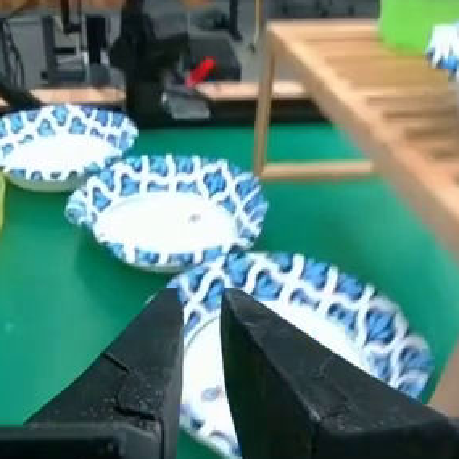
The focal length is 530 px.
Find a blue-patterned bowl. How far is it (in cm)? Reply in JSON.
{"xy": [173, 208], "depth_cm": 54.2}
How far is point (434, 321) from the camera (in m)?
0.41
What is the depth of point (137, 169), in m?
0.56
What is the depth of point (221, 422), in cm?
32.2
